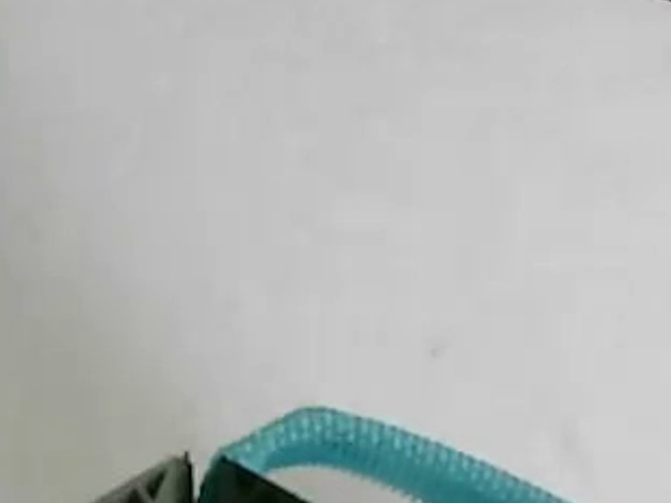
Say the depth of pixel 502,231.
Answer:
338 mm
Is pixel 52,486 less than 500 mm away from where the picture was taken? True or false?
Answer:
true
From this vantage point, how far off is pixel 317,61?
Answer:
347 mm
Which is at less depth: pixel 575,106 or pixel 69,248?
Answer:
pixel 69,248
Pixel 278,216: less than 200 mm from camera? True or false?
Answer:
false
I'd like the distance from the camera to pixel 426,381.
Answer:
315 mm
